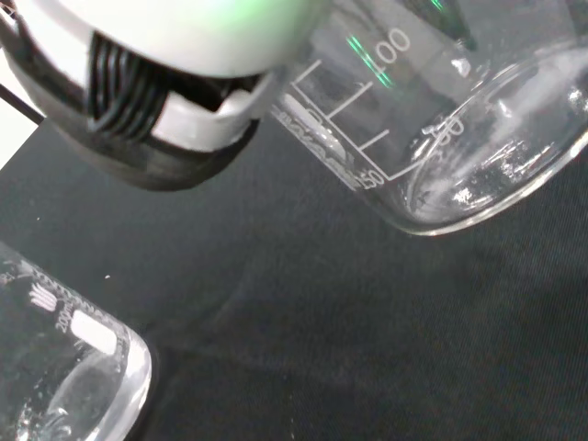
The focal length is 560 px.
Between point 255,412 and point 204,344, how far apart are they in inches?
1.77

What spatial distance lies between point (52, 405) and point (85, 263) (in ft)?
0.48

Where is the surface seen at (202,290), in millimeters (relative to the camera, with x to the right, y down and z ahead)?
(-40, 30, 240)

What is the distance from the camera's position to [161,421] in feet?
0.66

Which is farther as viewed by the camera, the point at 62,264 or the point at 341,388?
the point at 62,264

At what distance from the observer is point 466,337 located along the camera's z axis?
6.14 inches

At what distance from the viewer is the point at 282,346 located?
0.19 metres

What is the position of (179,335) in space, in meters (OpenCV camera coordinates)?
(-0.047, 0.047, 0.228)

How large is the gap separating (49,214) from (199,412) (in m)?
0.27

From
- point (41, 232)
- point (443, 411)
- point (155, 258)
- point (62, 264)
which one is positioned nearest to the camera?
point (443, 411)

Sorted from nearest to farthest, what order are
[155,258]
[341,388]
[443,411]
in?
[443,411] → [341,388] → [155,258]

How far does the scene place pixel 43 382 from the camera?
0.605ft

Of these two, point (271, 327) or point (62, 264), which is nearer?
point (271, 327)

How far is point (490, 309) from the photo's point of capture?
15.8 centimetres

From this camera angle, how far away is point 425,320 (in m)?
0.17

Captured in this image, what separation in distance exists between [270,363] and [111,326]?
0.222 feet

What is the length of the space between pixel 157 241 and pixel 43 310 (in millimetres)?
104

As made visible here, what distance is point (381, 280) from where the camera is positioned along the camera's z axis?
187mm

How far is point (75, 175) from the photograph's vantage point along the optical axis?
43.7 cm

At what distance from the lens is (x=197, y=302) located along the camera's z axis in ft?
0.78

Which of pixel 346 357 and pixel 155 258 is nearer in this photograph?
pixel 346 357

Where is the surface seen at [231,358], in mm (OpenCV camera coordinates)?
(-23, 49, 202)

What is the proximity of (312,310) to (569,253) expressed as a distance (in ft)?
0.27
